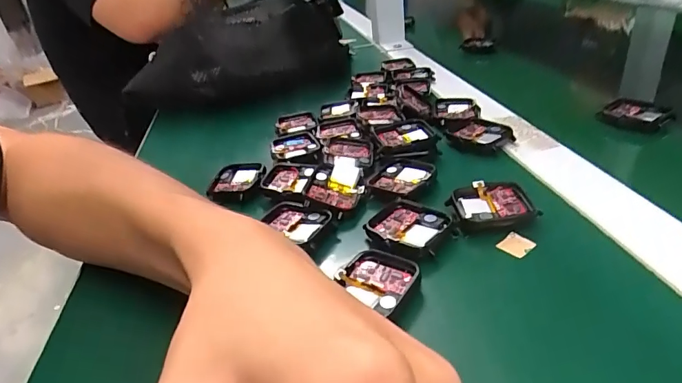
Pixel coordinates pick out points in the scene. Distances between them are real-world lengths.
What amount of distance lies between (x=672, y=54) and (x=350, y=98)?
1.06 metres

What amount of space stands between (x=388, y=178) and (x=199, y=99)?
0.28m

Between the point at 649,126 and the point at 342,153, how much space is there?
0.765 feet

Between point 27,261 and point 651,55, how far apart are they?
1.88 m

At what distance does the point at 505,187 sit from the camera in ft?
0.89

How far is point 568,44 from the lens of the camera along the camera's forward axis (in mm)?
1327

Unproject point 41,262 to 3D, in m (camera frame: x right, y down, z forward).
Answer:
(-1.053, 0.249, 1.577)

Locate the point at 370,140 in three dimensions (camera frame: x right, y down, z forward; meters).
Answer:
(0.023, -0.039, 0.344)

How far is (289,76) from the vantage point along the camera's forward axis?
1.528 feet

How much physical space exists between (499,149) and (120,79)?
0.81m

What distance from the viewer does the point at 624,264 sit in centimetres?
22.2

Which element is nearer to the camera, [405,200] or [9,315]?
[405,200]

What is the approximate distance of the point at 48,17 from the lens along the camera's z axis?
91.4 centimetres

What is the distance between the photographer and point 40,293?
156.4cm

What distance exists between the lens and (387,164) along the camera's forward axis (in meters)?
0.32

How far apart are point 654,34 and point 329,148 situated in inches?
25.63

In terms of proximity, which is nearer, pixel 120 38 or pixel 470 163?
pixel 470 163

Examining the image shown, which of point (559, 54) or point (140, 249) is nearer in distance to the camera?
point (140, 249)

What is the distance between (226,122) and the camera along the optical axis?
505 millimetres

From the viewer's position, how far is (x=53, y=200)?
0.25 meters

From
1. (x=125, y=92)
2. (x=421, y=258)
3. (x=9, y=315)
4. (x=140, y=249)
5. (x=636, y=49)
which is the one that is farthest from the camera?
(x=9, y=315)

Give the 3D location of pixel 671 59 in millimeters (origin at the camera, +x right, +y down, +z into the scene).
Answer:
(812, -324, 1102)

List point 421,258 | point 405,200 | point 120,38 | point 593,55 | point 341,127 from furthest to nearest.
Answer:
1. point 593,55
2. point 120,38
3. point 341,127
4. point 405,200
5. point 421,258
